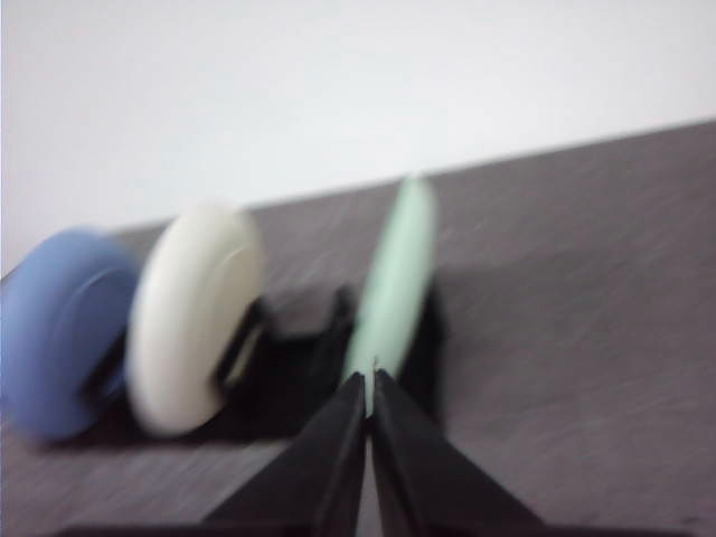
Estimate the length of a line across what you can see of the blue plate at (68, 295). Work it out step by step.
Physical span: about 17.4 cm
Opposite edges: (26, 432), (87, 232)
Span in the image = sqrt((87 - 26)^2 + (432 - 232)^2) = 209 px
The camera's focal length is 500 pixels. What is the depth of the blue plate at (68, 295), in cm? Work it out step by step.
Distance from the camera = focal length * physical span / span in the image = 500 * 17.4 / 209 = 41.6 cm
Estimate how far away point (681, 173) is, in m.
0.560
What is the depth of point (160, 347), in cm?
34.2
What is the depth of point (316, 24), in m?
0.680
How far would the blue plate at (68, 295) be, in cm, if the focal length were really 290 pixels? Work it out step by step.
Distance from the camera = focal length * physical span / span in the image = 290 * 17.4 / 209 = 24.1 cm
